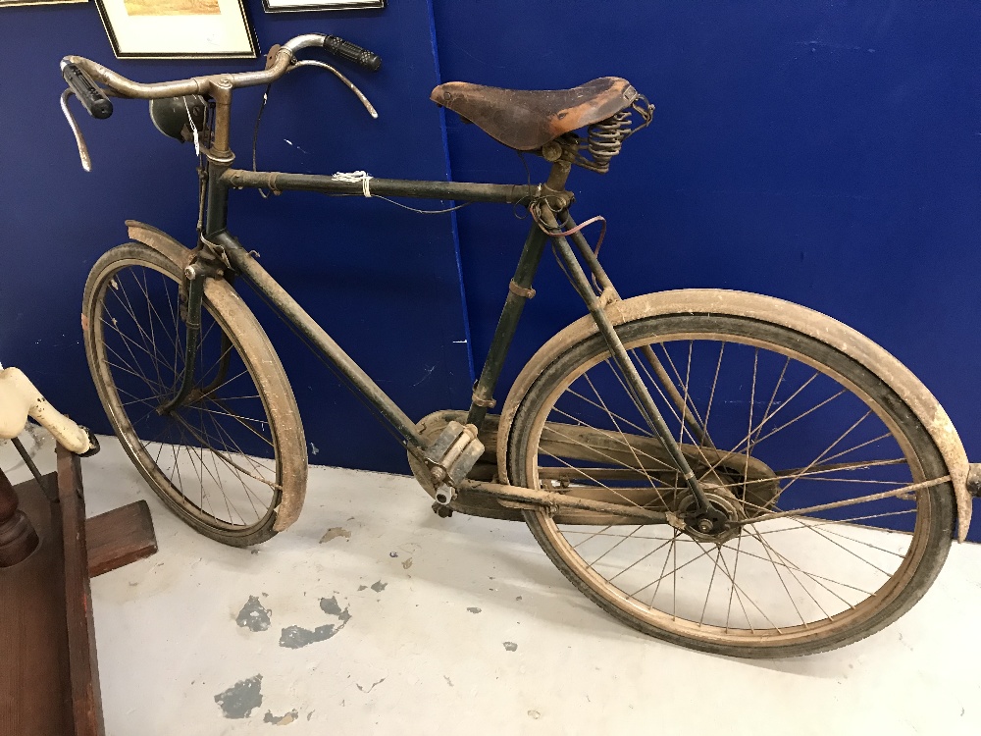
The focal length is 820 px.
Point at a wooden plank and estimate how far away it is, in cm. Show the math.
Position in the image: (120, 538)
Opposite edges: (88, 562), (149, 514)
Span in the image = sqrt((149 - 88)**2 + (562 - 514)**2) = 78 px
True span ~ 16.4 cm
Depth = focal length * true span / span in the image = 820 * 16.4 / 78 = 172.4 cm
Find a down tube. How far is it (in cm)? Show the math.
Position in the image: (319, 339)
Opposite edges: (217, 233), (425, 446)
Span in the image = sqrt((425 - 217)**2 + (446 - 233)**2) = 298 px
True span ~ 51.2 cm
Depth = focal length * true span / span in the image = 820 * 51.2 / 298 = 140.9 cm
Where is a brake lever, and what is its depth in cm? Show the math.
Position in the image: (341, 78)
Opposite edges: (296, 60), (377, 111)
Span in the image = sqrt((377 - 296)**2 + (111 - 60)**2) = 96 px
True span ~ 15.5 cm
Depth = focal length * true span / span in the image = 820 * 15.5 / 96 = 132.4 cm
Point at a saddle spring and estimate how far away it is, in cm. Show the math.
Position in the image: (612, 135)
Opposite edges: (582, 166), (646, 101)
Span in the image = sqrt((646 - 582)**2 + (166 - 101)**2) = 91 px
True span ~ 12.5 cm
Depth = focal length * true span / span in the image = 820 * 12.5 / 91 = 112.6 cm
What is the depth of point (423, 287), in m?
1.55
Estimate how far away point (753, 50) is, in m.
1.22
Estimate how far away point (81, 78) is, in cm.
111.2
